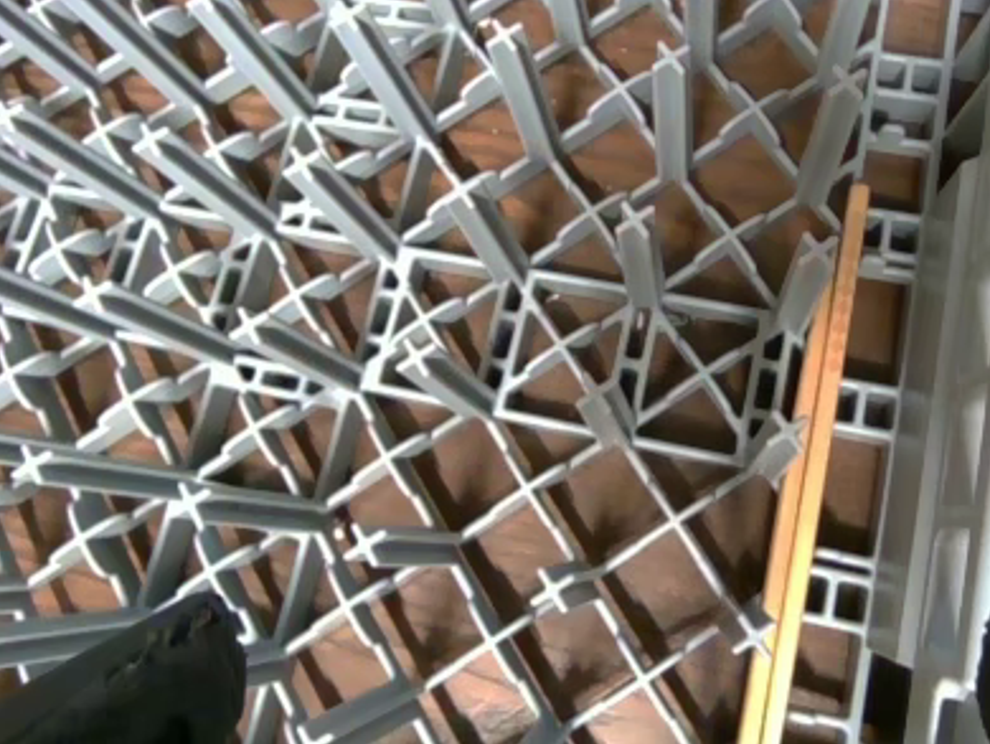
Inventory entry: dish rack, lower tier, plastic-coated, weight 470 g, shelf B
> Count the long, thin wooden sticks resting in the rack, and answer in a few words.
Two sticks
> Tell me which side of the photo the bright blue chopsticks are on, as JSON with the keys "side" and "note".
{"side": "right", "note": "The chopsticks are orange-tan, not bright blue."}
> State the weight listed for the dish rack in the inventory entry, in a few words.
470 g
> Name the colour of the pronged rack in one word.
Gray
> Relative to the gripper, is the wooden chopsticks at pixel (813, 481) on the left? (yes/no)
no
